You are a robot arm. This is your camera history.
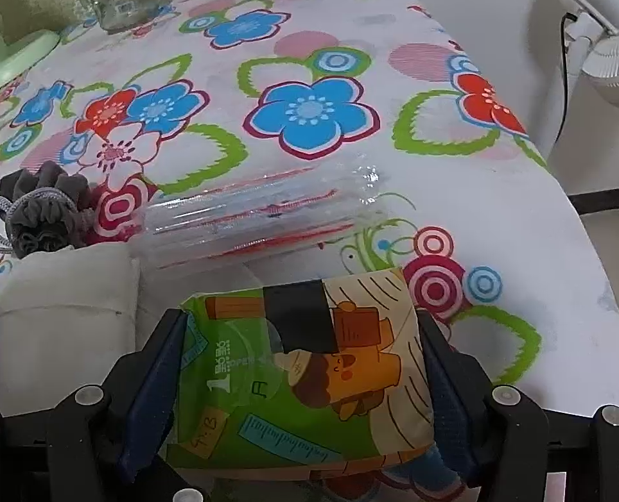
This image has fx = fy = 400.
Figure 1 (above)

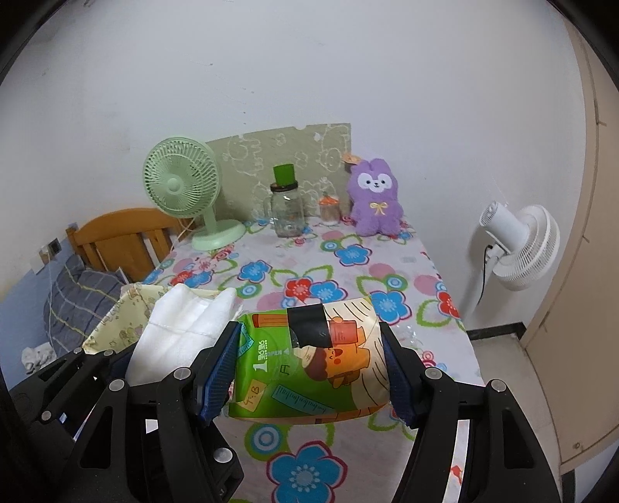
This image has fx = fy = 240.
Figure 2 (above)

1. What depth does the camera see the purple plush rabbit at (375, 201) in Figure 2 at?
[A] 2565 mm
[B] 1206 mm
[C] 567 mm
C
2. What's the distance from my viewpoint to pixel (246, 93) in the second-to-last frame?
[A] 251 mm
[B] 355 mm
A
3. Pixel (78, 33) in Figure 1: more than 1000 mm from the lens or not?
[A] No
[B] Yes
A
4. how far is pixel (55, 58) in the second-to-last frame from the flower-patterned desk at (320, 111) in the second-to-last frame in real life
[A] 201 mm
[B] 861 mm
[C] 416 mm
C
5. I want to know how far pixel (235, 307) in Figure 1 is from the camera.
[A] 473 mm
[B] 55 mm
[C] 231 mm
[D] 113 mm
D
